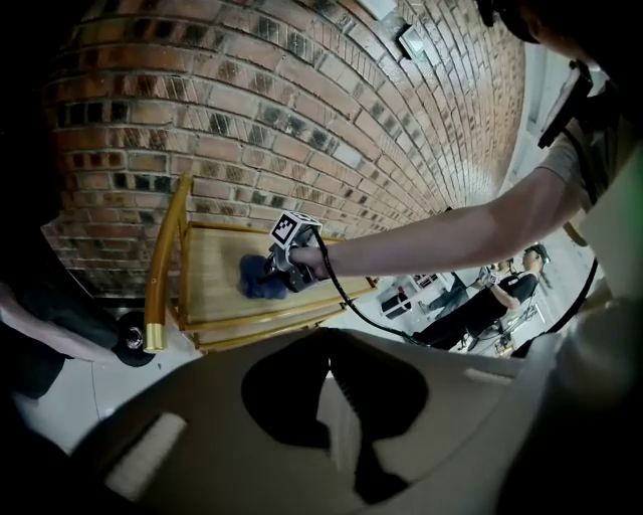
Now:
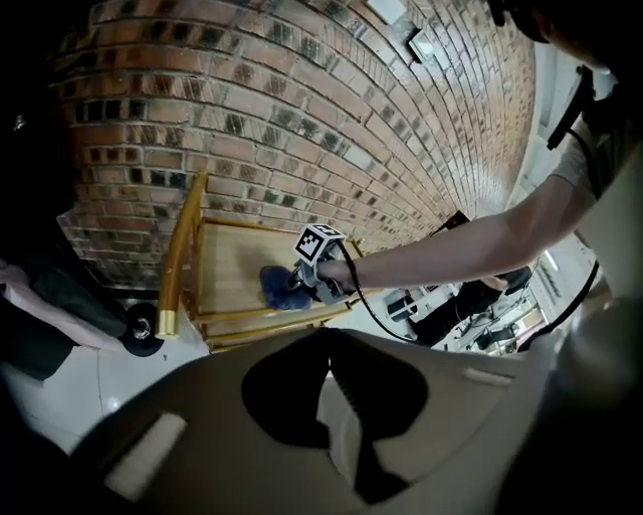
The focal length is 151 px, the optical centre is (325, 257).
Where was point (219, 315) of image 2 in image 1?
[210, 323]
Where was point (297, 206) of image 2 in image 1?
[287, 207]
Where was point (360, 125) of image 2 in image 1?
[349, 122]
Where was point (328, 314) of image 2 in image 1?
[321, 315]
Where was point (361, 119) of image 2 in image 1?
[350, 116]
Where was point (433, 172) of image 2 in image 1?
[423, 169]
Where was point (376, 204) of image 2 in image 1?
[367, 203]
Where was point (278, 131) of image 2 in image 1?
[265, 129]
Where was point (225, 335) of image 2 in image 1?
[219, 342]
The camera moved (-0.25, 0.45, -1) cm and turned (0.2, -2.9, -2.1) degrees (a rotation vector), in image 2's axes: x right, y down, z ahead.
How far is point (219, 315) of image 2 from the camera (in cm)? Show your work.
Match in image 1: (210, 323)
Lens distortion: too large to triangulate
Estimated depth ≈ 26.3 cm
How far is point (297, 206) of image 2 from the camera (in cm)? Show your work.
Match in image 1: (287, 207)
Lens distortion: small
Corrected for the turn = (287, 207) rotated by (-0.2, 2.9, 2.1) degrees = (297, 207)
Parallax in y = 207 − 206 = 1 px, too small to triangulate
Estimated depth ≈ 55.1 cm
